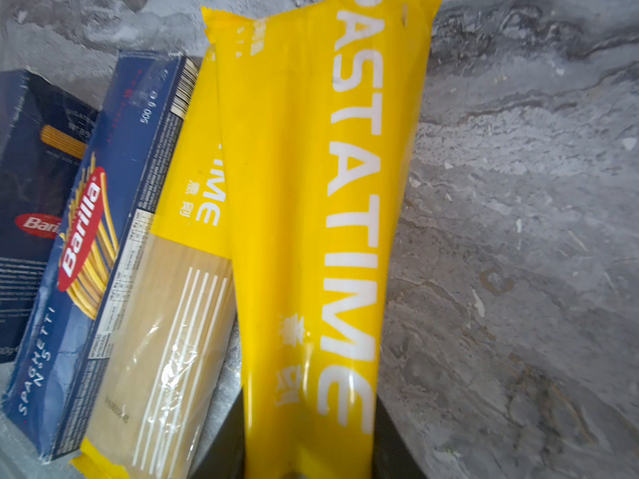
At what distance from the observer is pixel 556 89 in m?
0.149

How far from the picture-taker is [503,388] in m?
0.135

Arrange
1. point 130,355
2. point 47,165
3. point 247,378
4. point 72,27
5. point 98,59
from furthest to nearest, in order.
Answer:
point 72,27 > point 98,59 > point 47,165 > point 130,355 > point 247,378

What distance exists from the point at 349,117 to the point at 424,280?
0.100 m

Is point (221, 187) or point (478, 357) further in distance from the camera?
point (221, 187)

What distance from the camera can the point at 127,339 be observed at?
0.533 feet

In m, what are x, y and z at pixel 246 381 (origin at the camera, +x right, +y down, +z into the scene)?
(-0.018, 0.032, 0.065)

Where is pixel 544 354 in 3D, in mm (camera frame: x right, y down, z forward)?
(103, 50, 133)

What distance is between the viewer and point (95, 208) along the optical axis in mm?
170

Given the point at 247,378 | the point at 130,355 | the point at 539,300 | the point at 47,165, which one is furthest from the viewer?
the point at 47,165

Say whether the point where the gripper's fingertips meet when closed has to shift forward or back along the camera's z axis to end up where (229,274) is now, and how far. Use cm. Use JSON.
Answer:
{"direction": "forward", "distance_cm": 6.4}

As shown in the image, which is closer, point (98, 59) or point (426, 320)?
point (426, 320)

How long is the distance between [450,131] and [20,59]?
50.4 cm

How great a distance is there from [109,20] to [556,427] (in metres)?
0.466

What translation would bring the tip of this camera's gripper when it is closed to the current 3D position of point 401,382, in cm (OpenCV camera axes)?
(5.1, 2.1, 5.1)

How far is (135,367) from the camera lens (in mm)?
155

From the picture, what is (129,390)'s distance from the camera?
0.153m

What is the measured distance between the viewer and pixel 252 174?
91 millimetres

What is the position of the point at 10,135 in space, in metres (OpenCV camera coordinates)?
(-0.205, -0.065, 0.160)

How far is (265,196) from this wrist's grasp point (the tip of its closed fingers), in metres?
0.063

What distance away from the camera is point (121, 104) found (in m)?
0.181

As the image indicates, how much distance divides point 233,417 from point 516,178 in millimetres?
164

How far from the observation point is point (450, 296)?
0.146 meters

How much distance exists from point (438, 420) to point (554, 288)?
81mm

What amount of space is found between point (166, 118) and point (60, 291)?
5.20 inches

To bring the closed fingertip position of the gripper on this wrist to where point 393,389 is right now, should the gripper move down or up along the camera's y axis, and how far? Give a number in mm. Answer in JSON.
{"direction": "down", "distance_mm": 25}

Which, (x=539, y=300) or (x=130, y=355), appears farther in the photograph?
(x=130, y=355)
